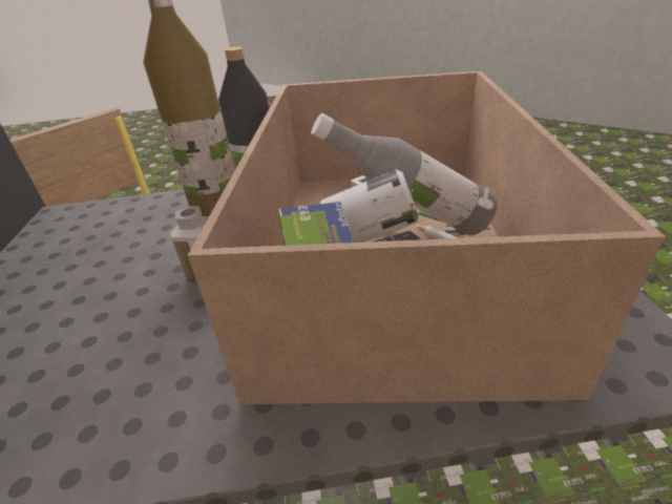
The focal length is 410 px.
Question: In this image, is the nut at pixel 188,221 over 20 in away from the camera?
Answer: Yes

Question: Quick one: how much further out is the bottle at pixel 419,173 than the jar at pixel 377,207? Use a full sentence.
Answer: Relative to the jar at pixel 377,207, the bottle at pixel 419,173 is further back by 3.5 in.

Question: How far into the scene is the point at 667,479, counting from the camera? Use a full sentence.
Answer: Along the camera's viewing axis, the point at 667,479 is 45.4 in out.

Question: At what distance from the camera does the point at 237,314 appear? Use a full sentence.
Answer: In camera coordinates, the point at 237,314 has a depth of 15.9 in.

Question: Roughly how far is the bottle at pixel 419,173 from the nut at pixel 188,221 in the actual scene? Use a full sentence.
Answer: The Euclidean distance from the bottle at pixel 419,173 to the nut at pixel 188,221 measures 14.0 in.

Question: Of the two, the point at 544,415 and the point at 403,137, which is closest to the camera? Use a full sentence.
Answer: Of the point at 544,415 and the point at 403,137, nearest the camera position is the point at 544,415.

